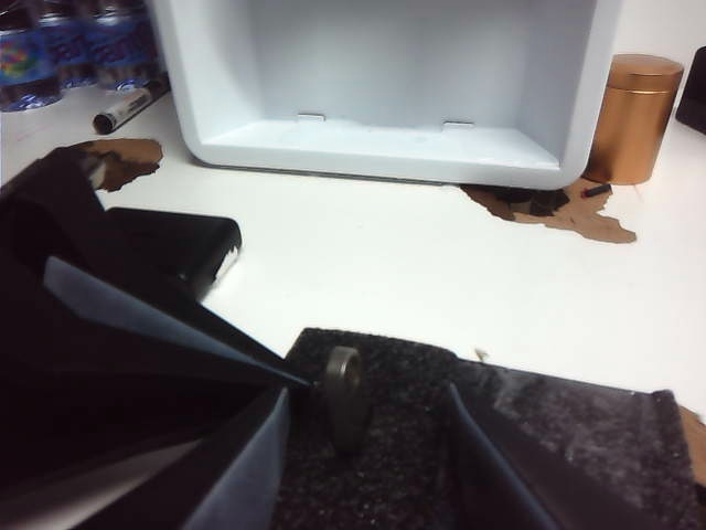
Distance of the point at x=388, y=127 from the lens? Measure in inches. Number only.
13
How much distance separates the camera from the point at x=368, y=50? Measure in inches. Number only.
12
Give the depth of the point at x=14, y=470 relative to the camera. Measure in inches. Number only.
3
